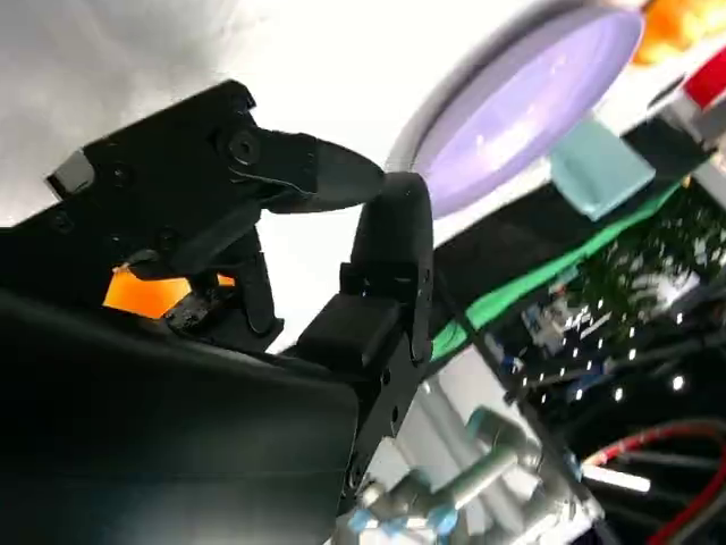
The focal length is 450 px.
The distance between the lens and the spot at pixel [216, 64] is 15.8 centimeters.
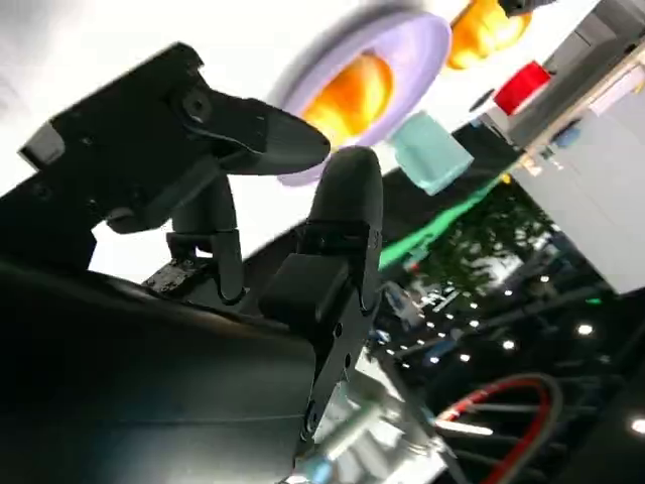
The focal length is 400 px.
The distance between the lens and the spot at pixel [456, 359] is 490.7 centimeters.
